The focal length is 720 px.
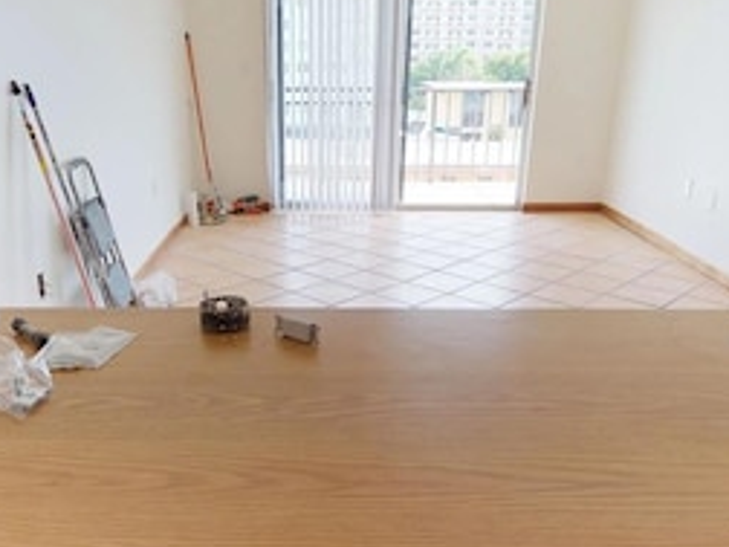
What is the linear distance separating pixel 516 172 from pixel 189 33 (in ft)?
9.67

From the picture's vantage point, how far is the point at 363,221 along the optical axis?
5676 millimetres

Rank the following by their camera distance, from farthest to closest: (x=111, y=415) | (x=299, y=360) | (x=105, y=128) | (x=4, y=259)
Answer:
1. (x=105, y=128)
2. (x=4, y=259)
3. (x=299, y=360)
4. (x=111, y=415)

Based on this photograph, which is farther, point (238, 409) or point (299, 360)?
point (299, 360)

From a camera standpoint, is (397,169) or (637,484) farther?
(397,169)

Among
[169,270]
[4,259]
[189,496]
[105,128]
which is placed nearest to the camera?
[189,496]

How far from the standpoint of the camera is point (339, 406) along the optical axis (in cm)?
94

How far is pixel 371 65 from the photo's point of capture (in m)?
5.77

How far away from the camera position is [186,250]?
4.85 m

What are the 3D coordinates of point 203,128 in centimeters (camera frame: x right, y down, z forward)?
(-133, -115, 583)

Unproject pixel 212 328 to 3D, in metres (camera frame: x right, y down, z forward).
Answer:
(-0.26, 0.10, 1.20)

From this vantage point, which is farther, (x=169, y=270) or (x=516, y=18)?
(x=516, y=18)

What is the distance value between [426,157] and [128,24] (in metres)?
3.79

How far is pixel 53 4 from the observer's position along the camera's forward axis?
2.82 metres

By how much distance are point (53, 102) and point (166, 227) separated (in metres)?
2.17

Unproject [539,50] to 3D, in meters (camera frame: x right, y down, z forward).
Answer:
(1.30, -1.68, 5.82)

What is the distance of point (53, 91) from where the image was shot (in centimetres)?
280

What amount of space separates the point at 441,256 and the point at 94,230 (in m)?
2.41

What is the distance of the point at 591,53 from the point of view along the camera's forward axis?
585 cm

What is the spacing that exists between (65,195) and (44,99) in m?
0.38

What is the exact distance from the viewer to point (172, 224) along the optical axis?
5133 mm

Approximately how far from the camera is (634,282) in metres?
4.31

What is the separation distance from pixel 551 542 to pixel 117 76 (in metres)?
3.61
